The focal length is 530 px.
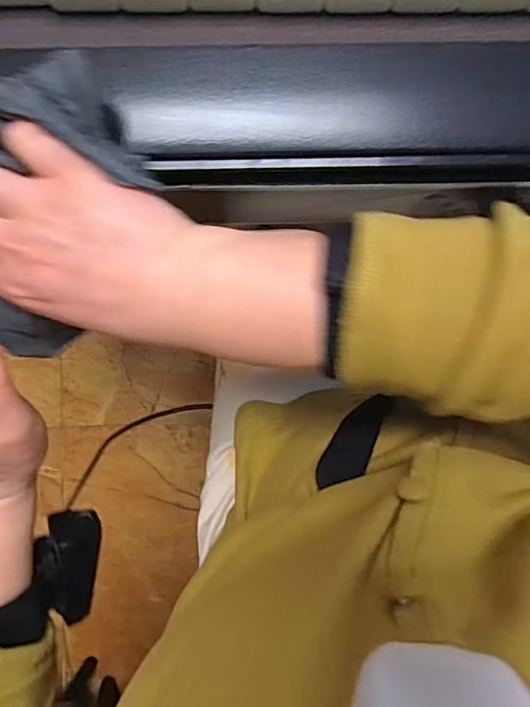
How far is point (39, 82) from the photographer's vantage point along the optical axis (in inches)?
8.39

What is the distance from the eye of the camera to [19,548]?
30.4 cm

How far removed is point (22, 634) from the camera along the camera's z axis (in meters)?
0.306

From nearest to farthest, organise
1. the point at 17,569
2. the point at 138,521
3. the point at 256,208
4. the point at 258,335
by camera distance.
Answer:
the point at 258,335, the point at 17,569, the point at 256,208, the point at 138,521

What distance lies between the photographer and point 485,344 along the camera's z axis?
0.200 metres

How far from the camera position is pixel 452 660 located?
0.474 ft

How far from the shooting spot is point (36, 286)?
0.241 meters

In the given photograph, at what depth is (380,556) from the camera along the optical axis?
18.9 centimetres

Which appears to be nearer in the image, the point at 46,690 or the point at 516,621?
the point at 516,621

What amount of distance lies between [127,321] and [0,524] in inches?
5.65

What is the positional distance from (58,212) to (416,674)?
0.699ft

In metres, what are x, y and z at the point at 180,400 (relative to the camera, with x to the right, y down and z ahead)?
(-0.160, 0.085, 0.999)

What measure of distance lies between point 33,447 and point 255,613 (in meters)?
0.139

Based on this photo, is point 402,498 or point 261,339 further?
point 261,339

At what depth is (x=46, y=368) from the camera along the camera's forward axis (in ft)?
3.267

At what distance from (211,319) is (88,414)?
2.830 feet

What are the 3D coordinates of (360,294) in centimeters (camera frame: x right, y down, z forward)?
(3.7, -2.4, 20.4)

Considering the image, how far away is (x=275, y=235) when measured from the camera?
0.226m

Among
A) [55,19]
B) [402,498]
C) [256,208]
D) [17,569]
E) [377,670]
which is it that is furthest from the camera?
[256,208]

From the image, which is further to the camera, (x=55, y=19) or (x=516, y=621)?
(x=55, y=19)

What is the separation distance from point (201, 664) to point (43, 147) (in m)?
0.226

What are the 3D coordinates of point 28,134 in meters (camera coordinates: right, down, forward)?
(-0.101, -0.093, 0.217)

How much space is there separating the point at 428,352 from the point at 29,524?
0.241 m
